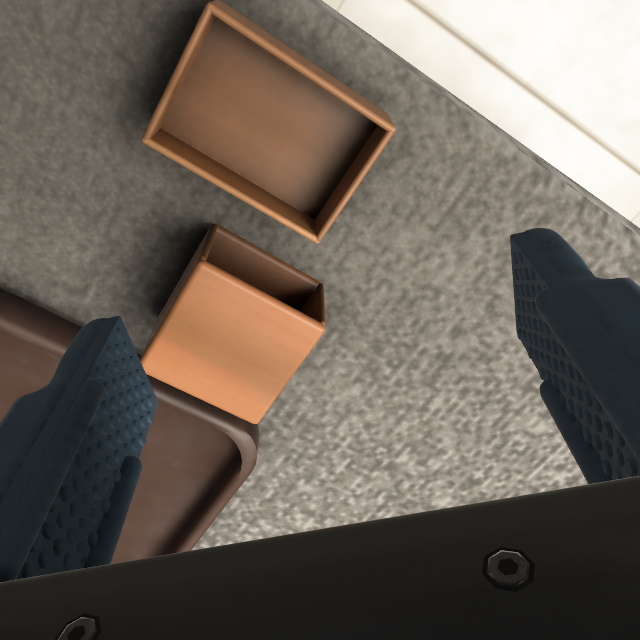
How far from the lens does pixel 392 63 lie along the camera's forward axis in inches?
9.89

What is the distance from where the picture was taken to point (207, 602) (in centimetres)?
6.2

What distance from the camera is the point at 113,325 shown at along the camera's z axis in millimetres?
146

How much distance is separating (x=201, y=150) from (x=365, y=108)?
72 millimetres

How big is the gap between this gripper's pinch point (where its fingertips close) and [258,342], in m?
0.11

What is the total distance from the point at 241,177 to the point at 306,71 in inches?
2.15

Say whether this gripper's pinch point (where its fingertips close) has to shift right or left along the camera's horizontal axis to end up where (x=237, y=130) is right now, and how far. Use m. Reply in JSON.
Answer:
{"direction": "left", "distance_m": 0.034}

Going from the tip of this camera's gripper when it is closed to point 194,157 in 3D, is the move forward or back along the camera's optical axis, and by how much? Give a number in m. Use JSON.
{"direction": "forward", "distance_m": 0.089}

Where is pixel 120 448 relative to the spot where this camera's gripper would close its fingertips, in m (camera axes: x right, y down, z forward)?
(-0.045, 0.028, -0.017)

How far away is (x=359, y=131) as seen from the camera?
0.25 meters

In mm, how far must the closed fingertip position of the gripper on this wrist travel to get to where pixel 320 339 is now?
156

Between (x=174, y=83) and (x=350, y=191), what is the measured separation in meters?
0.08

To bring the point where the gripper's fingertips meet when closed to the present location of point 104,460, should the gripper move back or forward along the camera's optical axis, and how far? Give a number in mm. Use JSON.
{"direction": "back", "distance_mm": 25}

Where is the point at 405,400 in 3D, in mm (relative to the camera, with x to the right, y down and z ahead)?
(46, 43, 330)

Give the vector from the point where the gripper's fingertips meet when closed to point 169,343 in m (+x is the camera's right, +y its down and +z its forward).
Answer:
(-0.063, 0.009, 0.103)

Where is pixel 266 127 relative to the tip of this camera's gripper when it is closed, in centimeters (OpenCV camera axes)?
(-2.2, -8.0, 9.7)

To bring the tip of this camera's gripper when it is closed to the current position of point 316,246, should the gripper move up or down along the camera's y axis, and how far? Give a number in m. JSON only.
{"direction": "up", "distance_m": 0.035}

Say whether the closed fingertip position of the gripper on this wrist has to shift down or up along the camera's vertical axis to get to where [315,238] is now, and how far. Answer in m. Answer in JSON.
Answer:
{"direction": "up", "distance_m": 0.035}

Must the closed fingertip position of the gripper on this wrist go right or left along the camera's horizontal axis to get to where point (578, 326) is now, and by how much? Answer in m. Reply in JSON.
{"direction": "right", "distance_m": 0.044}

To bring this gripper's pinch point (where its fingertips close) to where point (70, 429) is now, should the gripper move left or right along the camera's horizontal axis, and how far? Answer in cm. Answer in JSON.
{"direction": "left", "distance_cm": 4.7}
